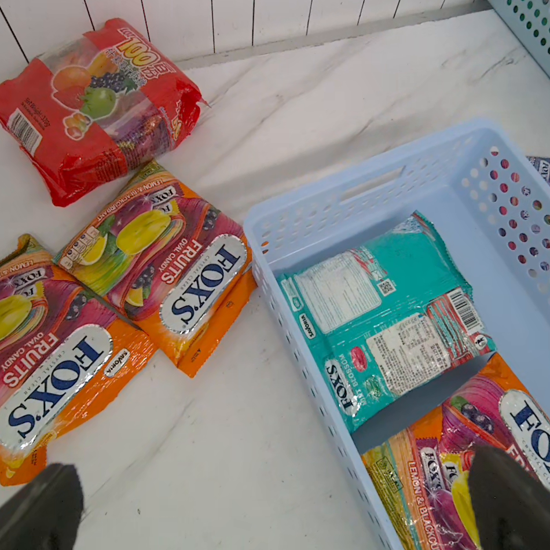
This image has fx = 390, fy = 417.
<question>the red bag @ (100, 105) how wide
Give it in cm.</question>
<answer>15.1 centimetres</answer>
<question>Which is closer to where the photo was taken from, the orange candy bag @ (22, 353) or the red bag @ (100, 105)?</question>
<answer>the orange candy bag</answer>
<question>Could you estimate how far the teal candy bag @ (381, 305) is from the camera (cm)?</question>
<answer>32.2 centimetres</answer>
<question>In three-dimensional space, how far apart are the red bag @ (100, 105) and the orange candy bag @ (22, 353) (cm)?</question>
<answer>21.0 centimetres</answer>
